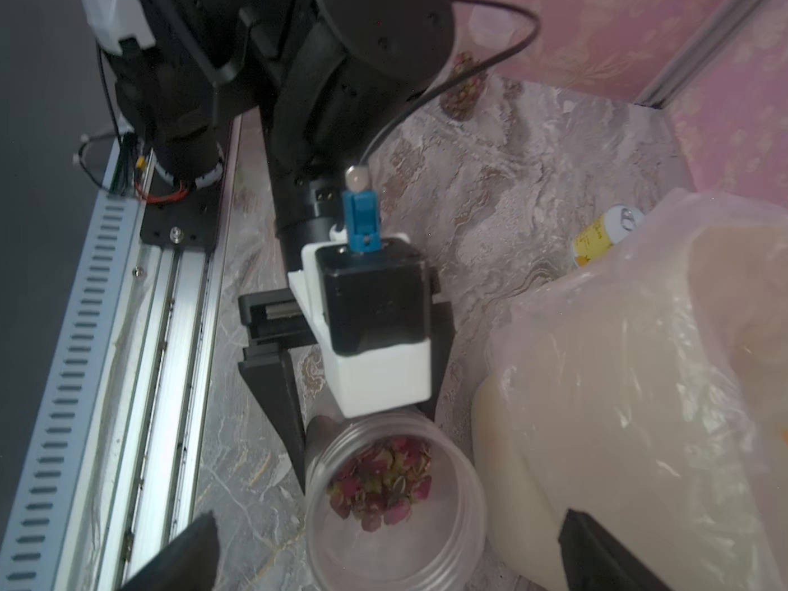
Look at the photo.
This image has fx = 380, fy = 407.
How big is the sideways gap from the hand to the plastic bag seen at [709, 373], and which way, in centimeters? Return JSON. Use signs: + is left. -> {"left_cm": -13}
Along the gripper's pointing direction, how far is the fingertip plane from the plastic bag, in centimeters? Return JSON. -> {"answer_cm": 6}
